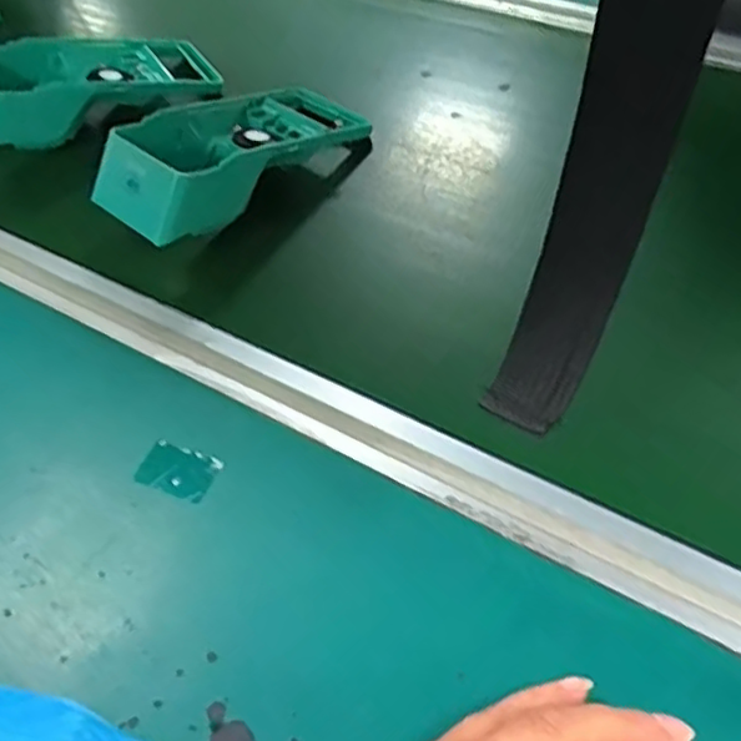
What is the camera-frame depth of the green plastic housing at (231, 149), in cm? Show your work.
Edges: (91, 198), (372, 126)
Physical size across the view ≈ 19.4 cm
Apparent size = √((372 - 91)² + (198 - 126)²) = 290 px
Focal length ≈ 780 px
Depth = focal length × physical size / apparent size = 780 × 19.4 / 290 = 52.2 cm
